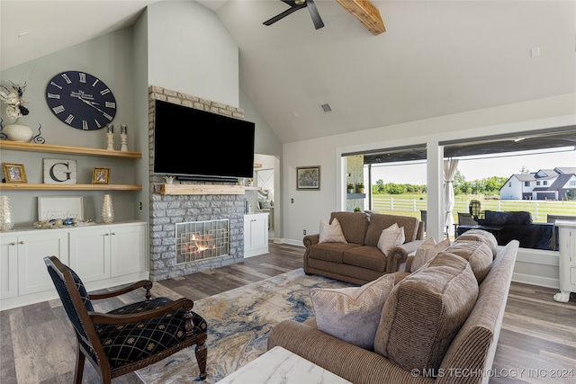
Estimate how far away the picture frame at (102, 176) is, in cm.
428.5
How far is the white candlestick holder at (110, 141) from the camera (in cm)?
428.1
